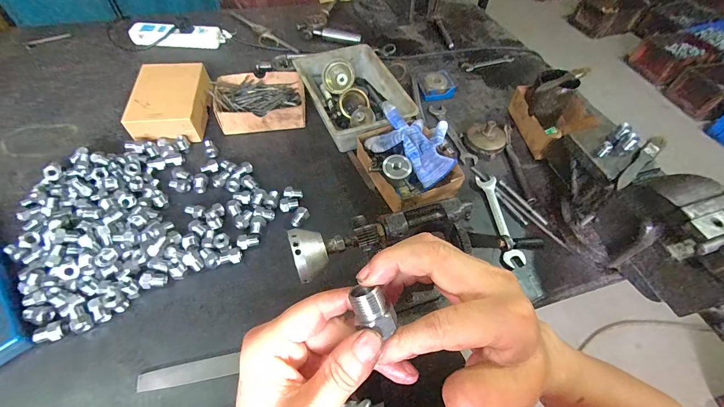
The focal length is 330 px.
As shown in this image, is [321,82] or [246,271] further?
[321,82]

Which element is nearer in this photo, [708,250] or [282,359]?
[282,359]

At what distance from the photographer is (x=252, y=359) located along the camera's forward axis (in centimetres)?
17.9

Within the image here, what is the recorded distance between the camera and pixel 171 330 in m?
0.425

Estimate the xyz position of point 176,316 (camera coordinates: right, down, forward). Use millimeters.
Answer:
(-243, 148, 434)

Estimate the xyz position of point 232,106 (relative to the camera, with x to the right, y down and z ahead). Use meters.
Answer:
(-0.253, -0.189, 0.647)

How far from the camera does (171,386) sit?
0.388 meters

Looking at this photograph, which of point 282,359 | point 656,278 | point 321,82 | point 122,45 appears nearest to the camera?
point 282,359

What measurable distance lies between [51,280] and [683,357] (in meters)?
1.564

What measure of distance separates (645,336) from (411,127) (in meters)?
1.112

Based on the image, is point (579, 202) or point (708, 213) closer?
point (708, 213)

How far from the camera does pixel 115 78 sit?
75.0cm

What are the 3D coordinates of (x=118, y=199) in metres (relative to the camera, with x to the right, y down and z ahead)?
(-0.379, -0.006, 0.514)

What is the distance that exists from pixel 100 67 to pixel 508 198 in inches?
36.40

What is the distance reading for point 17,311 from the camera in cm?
41.5

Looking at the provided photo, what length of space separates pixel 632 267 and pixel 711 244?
0.437ft

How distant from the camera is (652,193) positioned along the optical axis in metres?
0.435

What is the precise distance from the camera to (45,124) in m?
0.636

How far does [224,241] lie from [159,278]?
0.312ft

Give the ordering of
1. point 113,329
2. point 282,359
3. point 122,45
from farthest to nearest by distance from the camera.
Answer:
point 122,45 > point 113,329 > point 282,359

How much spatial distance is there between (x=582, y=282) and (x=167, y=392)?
0.591 m

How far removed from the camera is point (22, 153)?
23.14 inches

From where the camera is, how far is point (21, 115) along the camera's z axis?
2.119ft
